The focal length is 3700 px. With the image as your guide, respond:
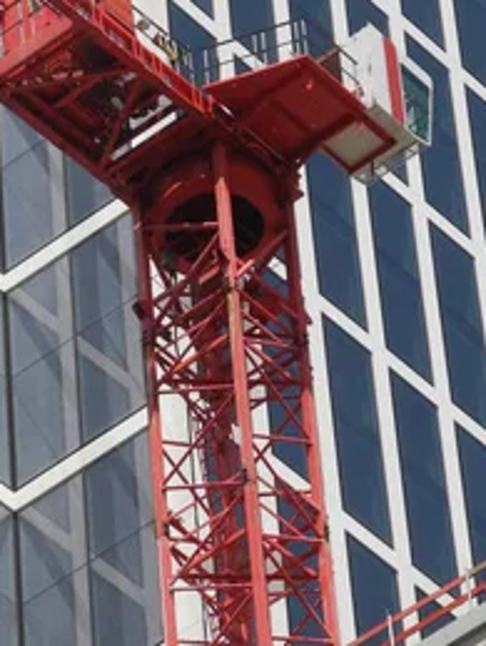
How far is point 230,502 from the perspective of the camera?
6776 cm

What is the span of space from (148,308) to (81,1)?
5891 mm

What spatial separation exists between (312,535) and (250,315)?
13.9 ft

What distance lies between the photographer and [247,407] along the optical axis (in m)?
67.5

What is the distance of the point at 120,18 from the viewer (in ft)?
229

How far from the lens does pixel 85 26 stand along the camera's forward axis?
69.0 m

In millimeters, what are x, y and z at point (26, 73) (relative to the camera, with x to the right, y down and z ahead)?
(-4069, -4679, 69421)

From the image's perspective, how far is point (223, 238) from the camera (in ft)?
226

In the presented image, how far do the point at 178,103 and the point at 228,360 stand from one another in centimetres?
490

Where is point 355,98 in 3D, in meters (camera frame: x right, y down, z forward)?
(2.13, -4.26, 70.40)

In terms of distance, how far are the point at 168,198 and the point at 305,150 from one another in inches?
115

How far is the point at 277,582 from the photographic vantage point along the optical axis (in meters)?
74.9

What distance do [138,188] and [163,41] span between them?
3334 millimetres

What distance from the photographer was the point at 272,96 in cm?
6967

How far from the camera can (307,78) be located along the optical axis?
69874 mm

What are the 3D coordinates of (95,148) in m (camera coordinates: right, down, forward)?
(-2.78, -3.30, 70.02)

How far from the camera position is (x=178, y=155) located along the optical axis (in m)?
70.1

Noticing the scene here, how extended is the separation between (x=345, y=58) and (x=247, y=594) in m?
12.2
